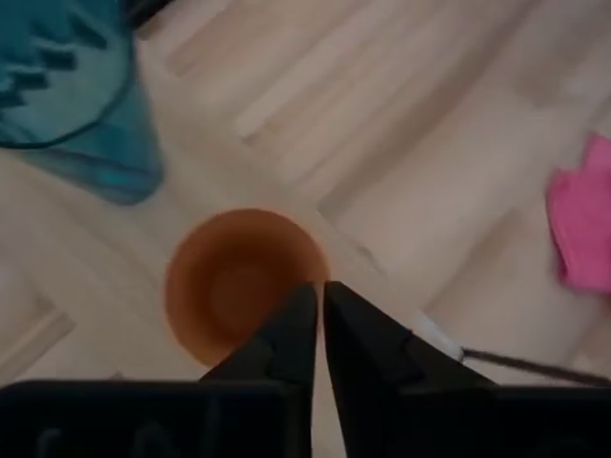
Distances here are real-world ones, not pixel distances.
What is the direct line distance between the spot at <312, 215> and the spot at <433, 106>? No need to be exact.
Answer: 19 centimeters or so.
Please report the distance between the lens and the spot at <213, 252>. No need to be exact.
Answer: Its depth is about 21 centimeters.
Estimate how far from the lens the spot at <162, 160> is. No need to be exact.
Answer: About 32 centimeters from the camera.
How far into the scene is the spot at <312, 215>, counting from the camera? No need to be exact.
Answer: 34 centimeters or so.
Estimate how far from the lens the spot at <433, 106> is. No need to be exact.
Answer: Close to 43 centimeters.
